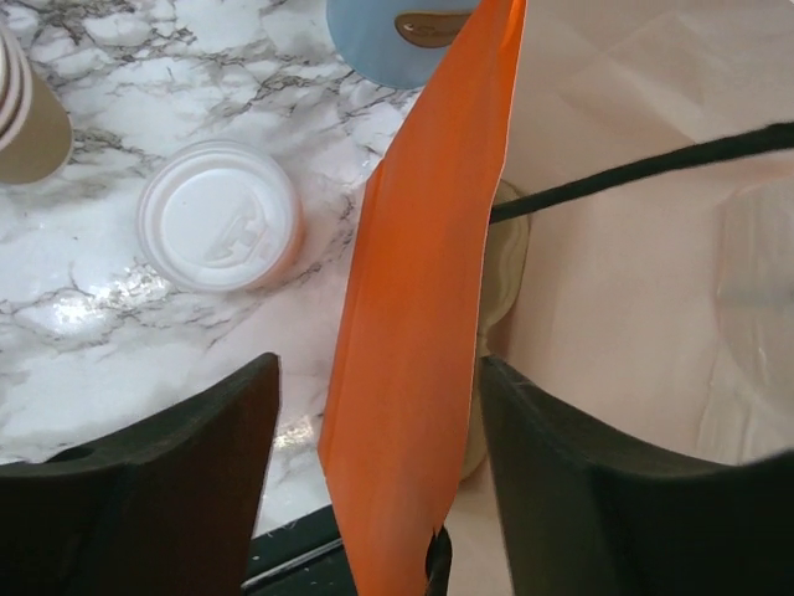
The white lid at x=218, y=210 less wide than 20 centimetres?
Yes
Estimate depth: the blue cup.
The camera is 31.3 centimetres from the blue cup.
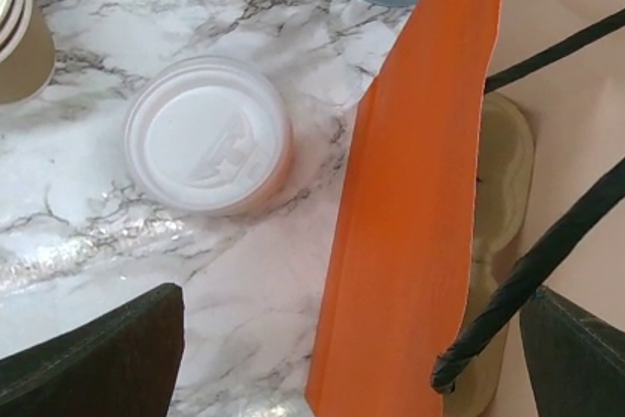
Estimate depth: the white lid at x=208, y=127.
The camera is 35.0 centimetres from the white lid at x=208, y=127.
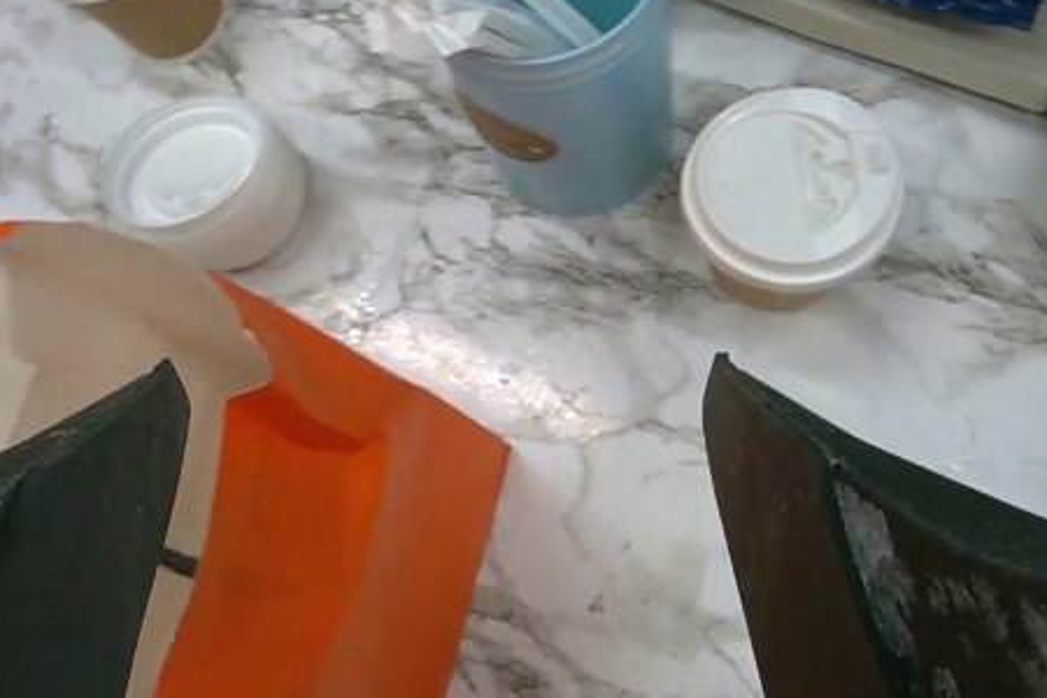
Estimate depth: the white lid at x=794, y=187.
The camera is 37.2 centimetres from the white lid at x=794, y=187.
